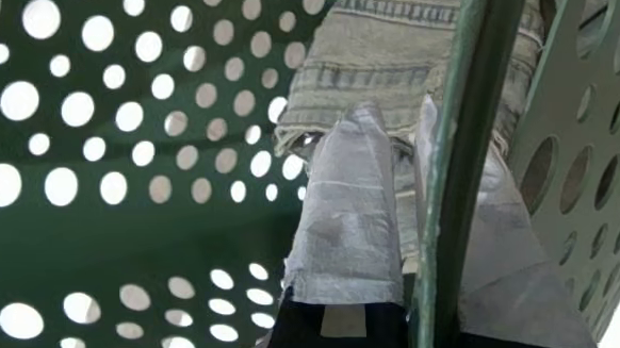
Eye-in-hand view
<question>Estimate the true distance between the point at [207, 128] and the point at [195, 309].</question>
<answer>roughly 9.8 centimetres</answer>
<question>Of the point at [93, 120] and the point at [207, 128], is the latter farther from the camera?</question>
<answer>yep</answer>
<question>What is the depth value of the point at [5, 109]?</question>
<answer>roughly 29.1 centimetres</answer>
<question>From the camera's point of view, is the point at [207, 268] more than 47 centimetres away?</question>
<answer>nope</answer>
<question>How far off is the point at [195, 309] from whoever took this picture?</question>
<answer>roughly 34.5 centimetres</answer>
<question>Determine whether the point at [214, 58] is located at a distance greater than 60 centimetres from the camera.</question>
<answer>nope</answer>
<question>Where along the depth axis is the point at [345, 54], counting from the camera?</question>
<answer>roughly 36.6 centimetres</answer>
